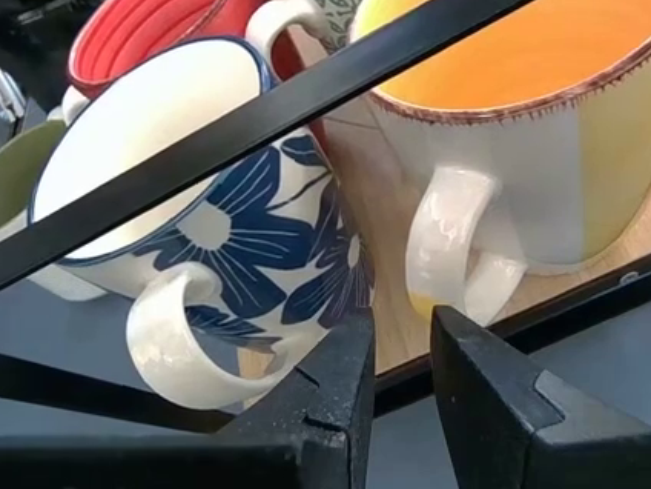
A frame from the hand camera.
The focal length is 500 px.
Operator: Given the point at x=576, y=263 and the point at x=455, y=329, return the one closer to the camera. Reply in plain English.
Robot: The nearer one is the point at x=455, y=329.
Operator: From where this photo was taken, how far away is the point at x=634, y=354? Reply in plain English.
Robot: Around 8.3 in.
Operator: Which one is more in the foreground, the point at x=51, y=329 or the point at x=232, y=205? Reply in plain English.
Robot: The point at x=232, y=205 is nearer the lens.
